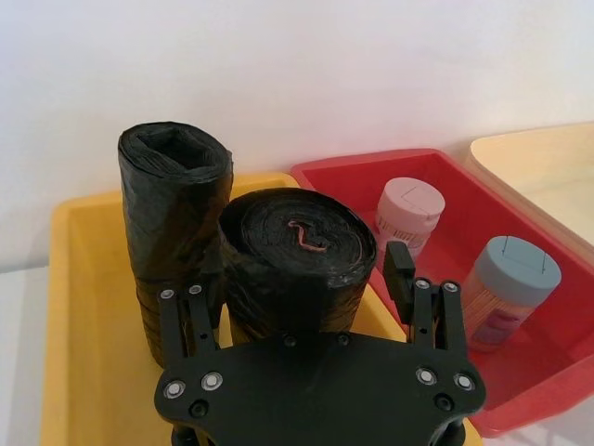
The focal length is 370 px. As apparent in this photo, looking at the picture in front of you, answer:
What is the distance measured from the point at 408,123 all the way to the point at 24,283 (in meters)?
0.369

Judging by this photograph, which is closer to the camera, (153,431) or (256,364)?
(256,364)

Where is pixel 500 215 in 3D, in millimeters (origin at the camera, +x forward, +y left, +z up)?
(356, -200, 9)

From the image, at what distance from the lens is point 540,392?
0.192 m

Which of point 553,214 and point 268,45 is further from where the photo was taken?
point 553,214

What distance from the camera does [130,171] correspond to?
14.0 centimetres

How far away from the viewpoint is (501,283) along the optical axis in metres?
0.253

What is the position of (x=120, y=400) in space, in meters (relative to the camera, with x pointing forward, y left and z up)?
(0.225, 0.109, -0.109)

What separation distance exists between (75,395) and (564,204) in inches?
25.12

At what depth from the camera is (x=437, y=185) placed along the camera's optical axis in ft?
1.373

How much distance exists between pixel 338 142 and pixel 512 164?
0.966 feet

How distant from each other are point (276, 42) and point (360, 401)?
0.795 ft

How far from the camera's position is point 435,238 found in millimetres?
408

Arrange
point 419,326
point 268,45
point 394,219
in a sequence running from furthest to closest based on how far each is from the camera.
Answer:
point 394,219
point 268,45
point 419,326

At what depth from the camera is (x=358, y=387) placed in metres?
0.110

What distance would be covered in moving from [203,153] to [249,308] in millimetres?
71

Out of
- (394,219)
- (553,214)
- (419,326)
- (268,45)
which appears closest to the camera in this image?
(419,326)

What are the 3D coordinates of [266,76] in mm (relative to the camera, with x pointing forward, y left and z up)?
(273, 22, 111)

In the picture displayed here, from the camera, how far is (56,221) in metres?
0.245

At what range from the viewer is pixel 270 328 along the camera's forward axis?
0.141 metres

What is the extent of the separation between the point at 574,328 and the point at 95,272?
0.395 meters

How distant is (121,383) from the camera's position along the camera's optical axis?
23.3cm
